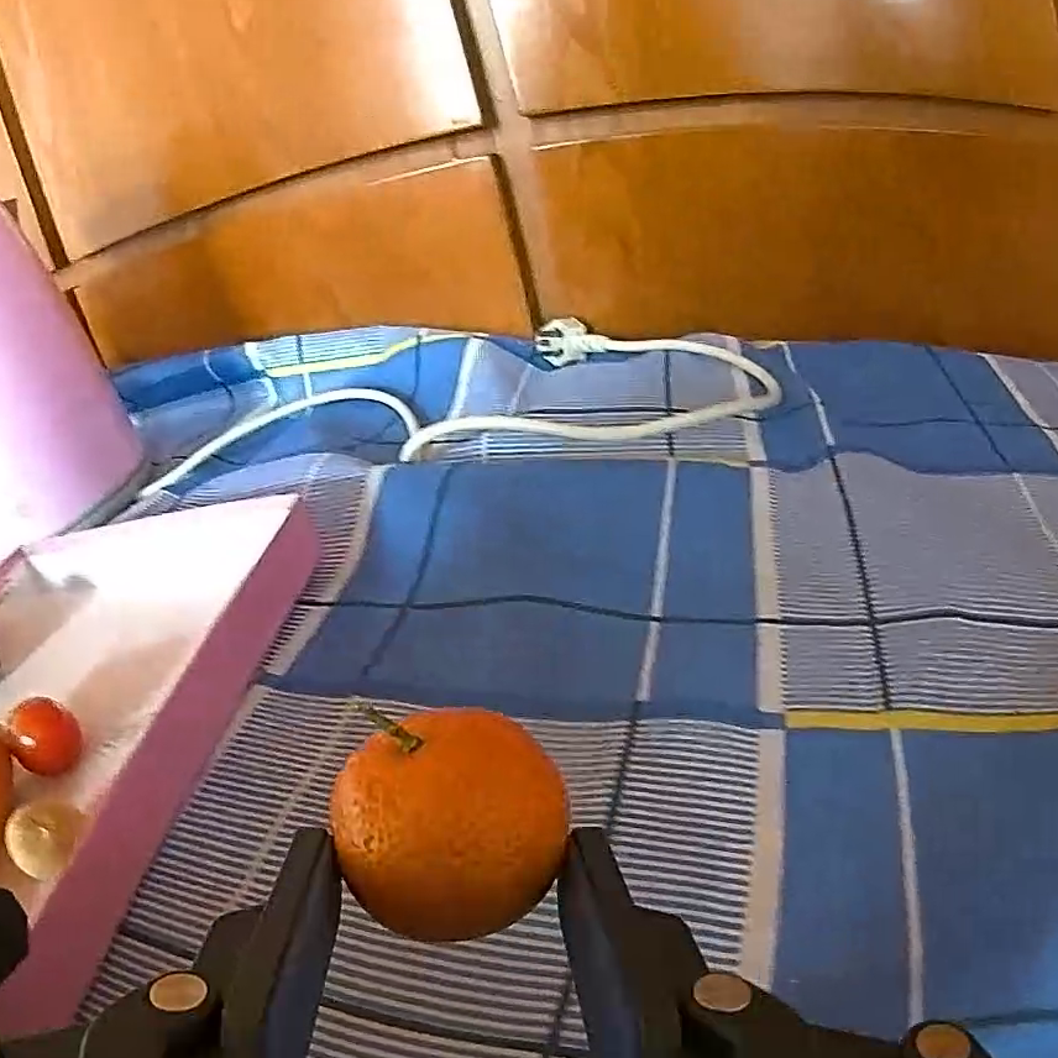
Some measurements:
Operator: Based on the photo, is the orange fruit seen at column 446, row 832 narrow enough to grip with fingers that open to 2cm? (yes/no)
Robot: No.
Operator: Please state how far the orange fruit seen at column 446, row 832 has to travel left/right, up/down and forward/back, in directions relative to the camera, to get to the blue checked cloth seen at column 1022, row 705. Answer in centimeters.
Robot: Right by 17.8cm, up by 0.8cm, forward by 7.9cm.
